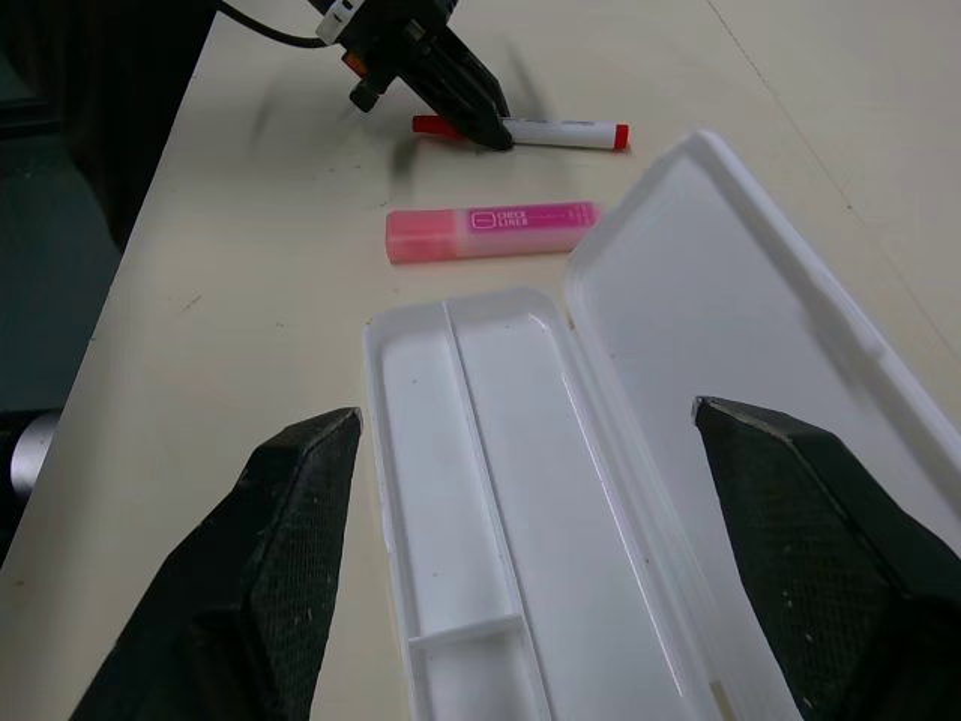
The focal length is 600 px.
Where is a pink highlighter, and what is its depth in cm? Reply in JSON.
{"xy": [422, 236], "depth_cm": 29.0}
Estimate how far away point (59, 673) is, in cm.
19.5
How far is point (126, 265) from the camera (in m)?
0.300
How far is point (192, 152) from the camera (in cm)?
35.0
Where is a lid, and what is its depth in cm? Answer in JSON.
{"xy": [698, 296], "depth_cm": 20.2}
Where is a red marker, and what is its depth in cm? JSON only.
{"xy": [568, 134], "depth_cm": 34.5}
